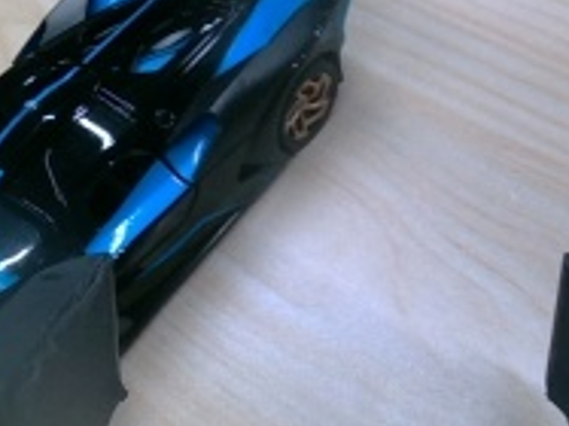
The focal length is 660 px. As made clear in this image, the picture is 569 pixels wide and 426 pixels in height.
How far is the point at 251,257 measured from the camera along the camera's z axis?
0.483ft

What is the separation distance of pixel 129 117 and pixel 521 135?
0.09 m

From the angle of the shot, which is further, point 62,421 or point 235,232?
point 235,232

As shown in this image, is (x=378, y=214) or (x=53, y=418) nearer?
(x=53, y=418)

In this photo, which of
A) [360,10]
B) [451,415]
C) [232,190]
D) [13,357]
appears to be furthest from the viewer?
[360,10]

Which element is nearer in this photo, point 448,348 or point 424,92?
point 448,348

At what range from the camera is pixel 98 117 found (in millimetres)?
131

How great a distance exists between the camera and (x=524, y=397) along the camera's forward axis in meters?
0.12

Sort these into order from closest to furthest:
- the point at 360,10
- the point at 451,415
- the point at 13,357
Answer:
the point at 13,357, the point at 451,415, the point at 360,10

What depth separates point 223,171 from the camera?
138 millimetres

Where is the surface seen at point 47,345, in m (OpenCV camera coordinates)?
(-0.026, 0.014, 0.070)

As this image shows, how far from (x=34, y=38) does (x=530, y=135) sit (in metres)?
0.12

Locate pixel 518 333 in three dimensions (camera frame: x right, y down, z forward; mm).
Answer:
(46, 24, 129)

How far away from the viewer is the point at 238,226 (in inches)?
5.98

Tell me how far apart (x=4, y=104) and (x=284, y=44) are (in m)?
0.06

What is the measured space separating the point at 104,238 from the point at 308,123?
5.6cm

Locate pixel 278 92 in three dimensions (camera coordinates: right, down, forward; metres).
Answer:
(-0.001, -0.025, 0.140)

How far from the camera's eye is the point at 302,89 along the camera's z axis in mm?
147

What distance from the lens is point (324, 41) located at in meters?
0.14

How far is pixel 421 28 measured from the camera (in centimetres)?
17.3

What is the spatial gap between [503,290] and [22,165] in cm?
9.8

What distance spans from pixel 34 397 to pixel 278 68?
91 millimetres

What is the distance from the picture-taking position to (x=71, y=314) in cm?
7.6
